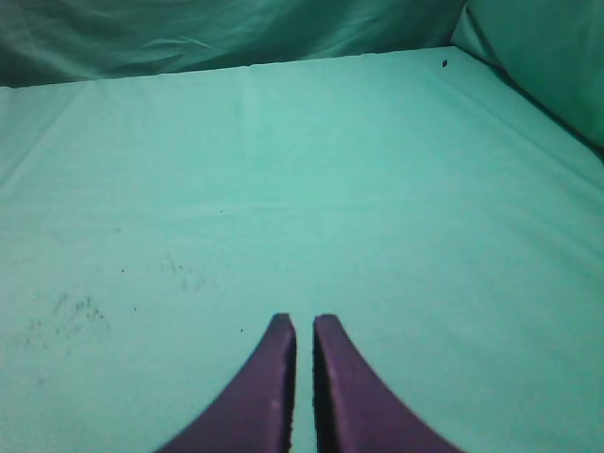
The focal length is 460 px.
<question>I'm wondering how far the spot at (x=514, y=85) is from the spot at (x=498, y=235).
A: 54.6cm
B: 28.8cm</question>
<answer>B</answer>
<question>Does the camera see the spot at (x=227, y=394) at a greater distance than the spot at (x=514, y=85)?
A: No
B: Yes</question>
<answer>A</answer>
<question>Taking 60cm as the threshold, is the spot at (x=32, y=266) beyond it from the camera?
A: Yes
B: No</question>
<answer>B</answer>
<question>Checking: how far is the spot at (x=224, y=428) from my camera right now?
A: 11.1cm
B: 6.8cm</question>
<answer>B</answer>
